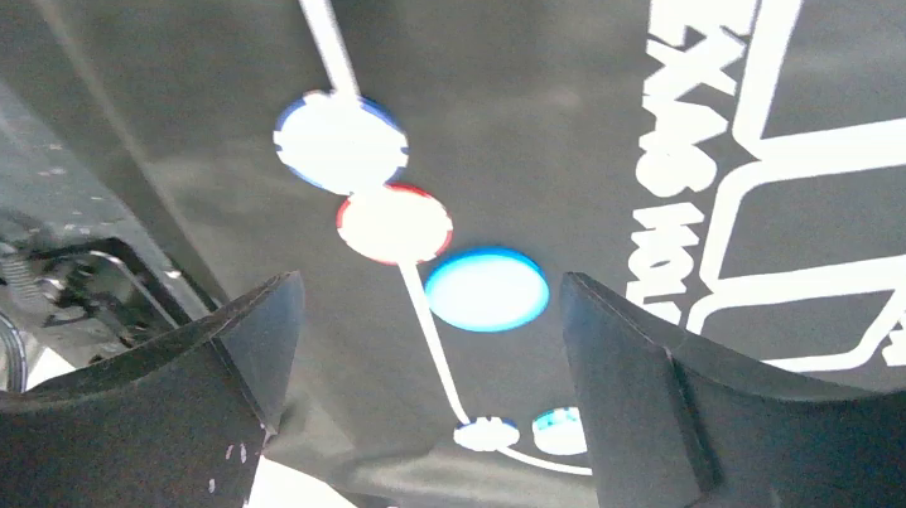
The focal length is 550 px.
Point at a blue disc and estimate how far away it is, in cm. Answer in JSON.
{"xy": [486, 288], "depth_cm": 23.1}
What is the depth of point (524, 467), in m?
0.387
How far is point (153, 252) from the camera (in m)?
0.222
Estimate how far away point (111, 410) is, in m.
0.065
